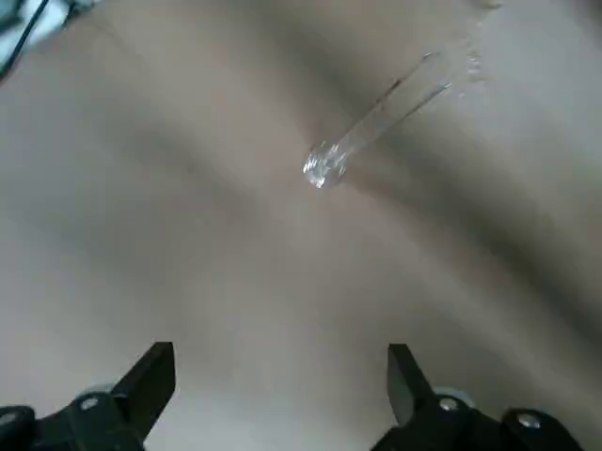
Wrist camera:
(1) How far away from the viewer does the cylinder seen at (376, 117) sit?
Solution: 0.533m
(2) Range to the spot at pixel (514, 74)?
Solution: 0.651m
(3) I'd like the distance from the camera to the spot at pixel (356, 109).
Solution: 0.538m
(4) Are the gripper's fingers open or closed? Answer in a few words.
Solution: They are open.
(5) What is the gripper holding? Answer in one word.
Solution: Nothing
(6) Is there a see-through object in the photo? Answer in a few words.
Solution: Yes, there is.
